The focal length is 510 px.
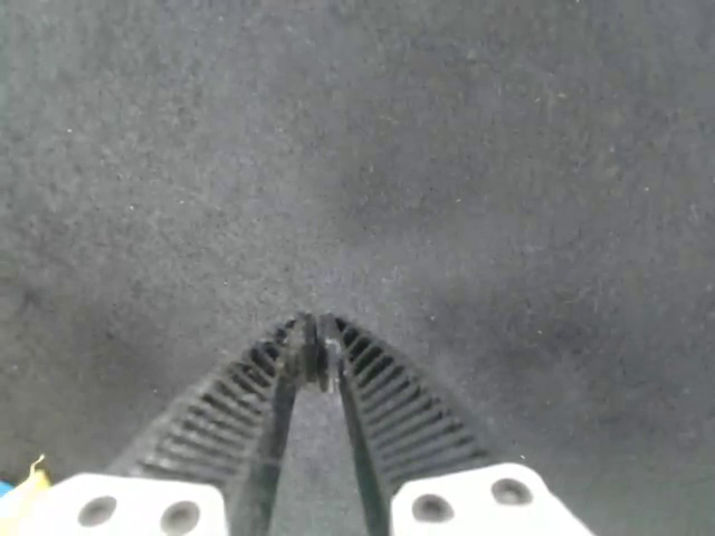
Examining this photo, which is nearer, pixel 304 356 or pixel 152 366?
pixel 304 356

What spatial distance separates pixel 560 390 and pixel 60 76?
176mm

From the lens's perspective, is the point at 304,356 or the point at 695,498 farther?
the point at 695,498

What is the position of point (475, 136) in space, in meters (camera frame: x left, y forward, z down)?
(-0.036, 0.145, -0.035)

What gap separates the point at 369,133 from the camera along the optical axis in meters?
0.145

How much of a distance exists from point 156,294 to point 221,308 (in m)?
0.020

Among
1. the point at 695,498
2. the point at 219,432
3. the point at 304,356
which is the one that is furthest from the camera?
the point at 695,498

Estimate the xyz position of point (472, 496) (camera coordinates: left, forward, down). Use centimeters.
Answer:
(-1.8, 7.4, 3.4)

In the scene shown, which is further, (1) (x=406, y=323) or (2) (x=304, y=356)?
(1) (x=406, y=323)

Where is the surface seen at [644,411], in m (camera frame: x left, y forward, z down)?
(-0.093, 0.162, 0.048)

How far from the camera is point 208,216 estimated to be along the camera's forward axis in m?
0.151

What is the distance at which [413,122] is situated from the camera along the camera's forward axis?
0.145 meters

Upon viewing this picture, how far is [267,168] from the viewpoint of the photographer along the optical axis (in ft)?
0.485

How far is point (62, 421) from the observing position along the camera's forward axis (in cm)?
16.7

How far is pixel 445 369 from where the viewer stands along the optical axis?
6.32 inches

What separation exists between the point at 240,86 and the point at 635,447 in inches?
6.53

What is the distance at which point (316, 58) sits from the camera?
141 mm

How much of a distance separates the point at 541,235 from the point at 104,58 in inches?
5.32

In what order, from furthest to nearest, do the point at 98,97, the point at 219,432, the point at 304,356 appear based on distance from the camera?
1. the point at 98,97
2. the point at 304,356
3. the point at 219,432

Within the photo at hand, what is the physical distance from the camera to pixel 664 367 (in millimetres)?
159

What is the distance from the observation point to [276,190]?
0.490 ft

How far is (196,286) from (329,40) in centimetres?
8.2

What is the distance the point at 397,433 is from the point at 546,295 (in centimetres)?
8.5
